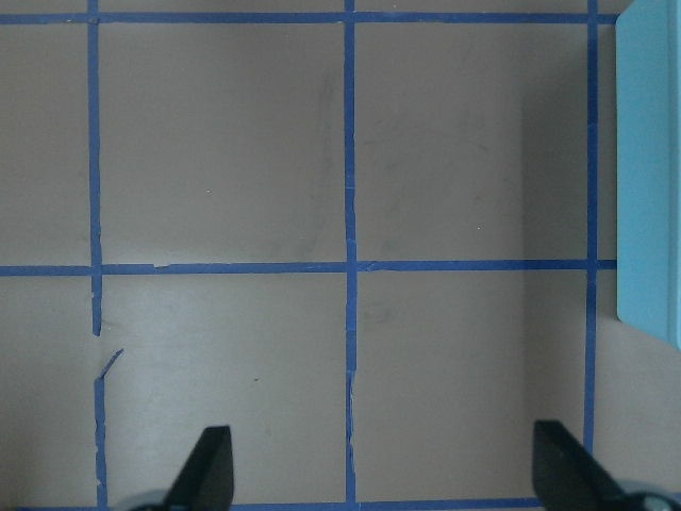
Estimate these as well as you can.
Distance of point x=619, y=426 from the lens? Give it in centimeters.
Point x=619, y=426 sits about 49.7 centimeters away.
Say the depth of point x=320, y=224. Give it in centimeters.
I'd say 48.0 centimeters.
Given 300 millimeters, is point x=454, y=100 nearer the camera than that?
No
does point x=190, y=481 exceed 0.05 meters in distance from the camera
Yes
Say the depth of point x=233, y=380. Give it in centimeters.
Maybe 48.5 centimeters.
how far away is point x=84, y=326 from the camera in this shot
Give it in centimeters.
Point x=84, y=326 sits about 47.8 centimeters away.
